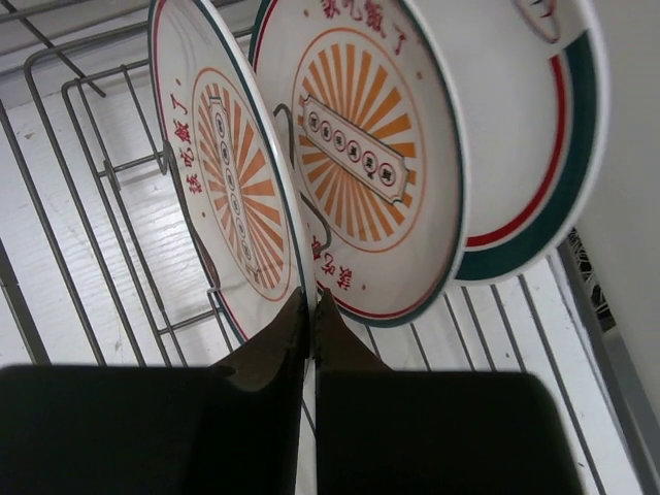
Checking: how far is the surface at [145, 229] from the surface at [506, 15]?
About 24.9 cm.
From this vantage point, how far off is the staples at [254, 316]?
No staples in view, so I can't say.
Give the depth of the surface at [554, 215] relative to the camera.
About 17.1 cm.
